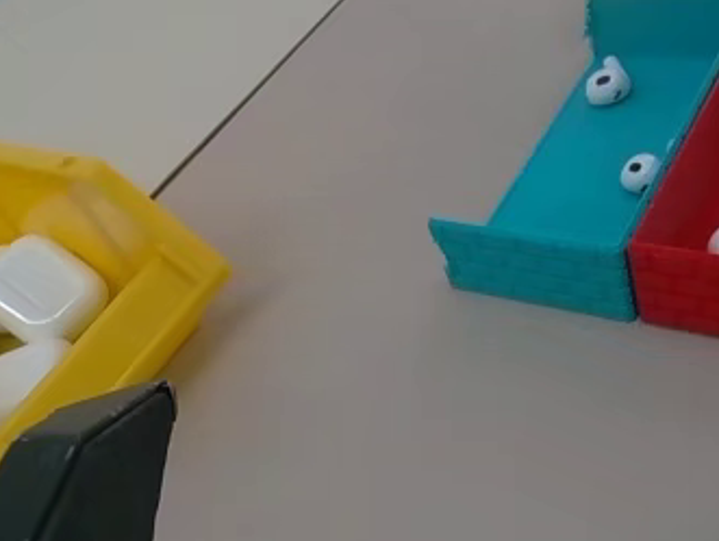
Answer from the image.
Measured from the camera, pixel (515, 455) is 25.4 centimeters away.
The photo places pixel (702, 322) at a depth of 26.0 centimeters.
The depth of pixel (631, 194) is 31.3 centimeters.
